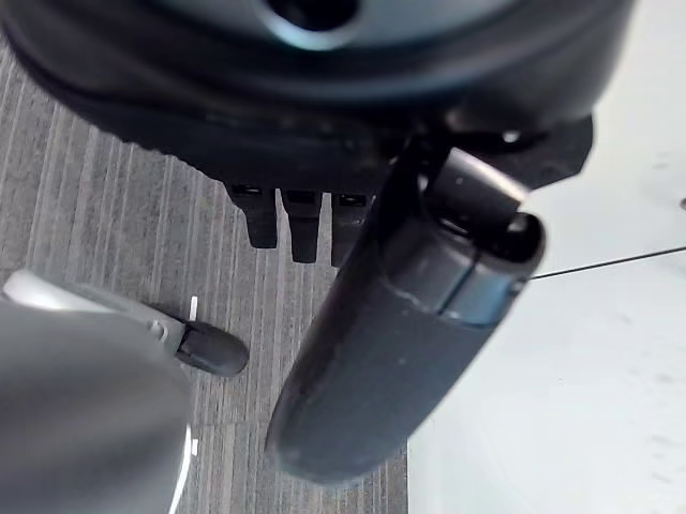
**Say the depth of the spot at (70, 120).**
From the lens, the spot at (70, 120) is about 0.526 meters away.

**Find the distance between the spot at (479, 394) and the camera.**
Seen from the camera, the spot at (479, 394) lies at a depth of 0.530 meters.

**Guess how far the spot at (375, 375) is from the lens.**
In this image, the depth of the spot at (375, 375) is roughly 0.065 meters.

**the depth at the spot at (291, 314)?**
From the viewpoint of this photo, the spot at (291, 314) is 0.619 meters away.

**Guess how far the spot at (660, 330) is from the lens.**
The picture puts the spot at (660, 330) at a depth of 0.308 meters.

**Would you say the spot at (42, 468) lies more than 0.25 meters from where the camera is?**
nope

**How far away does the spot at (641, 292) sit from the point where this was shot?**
The range from the camera to the spot at (641, 292) is 0.325 meters.

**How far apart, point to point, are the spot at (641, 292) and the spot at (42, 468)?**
Between the spot at (641, 292) and the spot at (42, 468), the distance is 0.447 meters.

